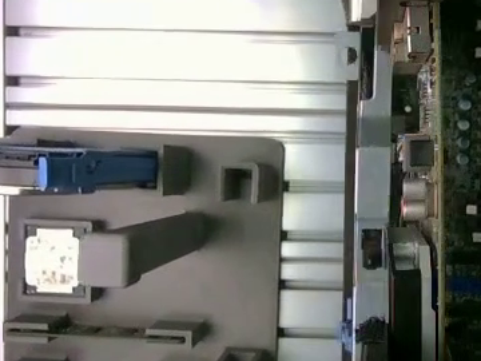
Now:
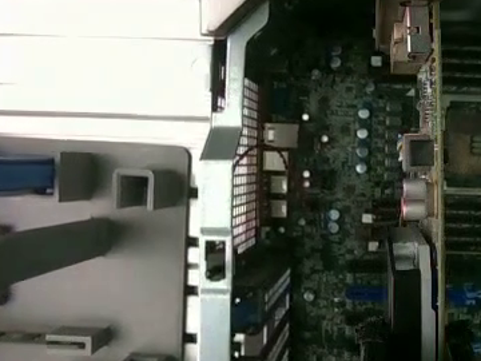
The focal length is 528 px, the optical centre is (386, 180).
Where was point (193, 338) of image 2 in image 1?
[285, 333]
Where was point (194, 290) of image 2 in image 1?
[287, 284]
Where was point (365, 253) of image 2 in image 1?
[466, 244]
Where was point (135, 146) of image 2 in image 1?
[230, 140]
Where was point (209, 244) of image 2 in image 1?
[365, 232]
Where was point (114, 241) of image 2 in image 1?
[209, 235]
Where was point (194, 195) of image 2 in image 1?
[286, 189]
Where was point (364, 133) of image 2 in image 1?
[465, 124]
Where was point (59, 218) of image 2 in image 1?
[153, 213]
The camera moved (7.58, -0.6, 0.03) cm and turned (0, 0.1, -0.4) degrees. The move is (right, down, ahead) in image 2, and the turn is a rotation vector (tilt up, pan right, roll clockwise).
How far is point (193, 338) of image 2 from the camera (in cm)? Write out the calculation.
Same point in image 1: (285, 333)
Lens distortion: small
Corrected for the turn = (285, 333) rotated by (0, -0.1, 0.4) degrees = (283, 332)
Disparity in x = 283 - 193 = 90 px
Pixels from centre = 283 - 386 = -103 px
Depth = (focal length * move right - pixels from centre * move ahead) / disparity = (528 * 7.58 - (-103) * 0.03) / 90 = (4002.24 - (-3.09)) / 90 = 4005.33 / 90 = 44.5 cm
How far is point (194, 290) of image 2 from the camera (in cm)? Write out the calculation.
Same point in image 1: (287, 284)
Lens distortion: small
Corrected for the turn = (287, 284) rotated by (0, -0.1, 0.4) degrees = (285, 283)
Disparity in x = 285 - 194 = 91 px
Pixels from centre = 285 - 386 = -101 px
Depth = (focal length * move right - pixels from centre * move ahead) / disparity = (528 * 7.58 - (-101) * 0.03) / 91 = (4002.24 - (-3.03)) / 91 = 4005.27 / 91 = 44.0 cm
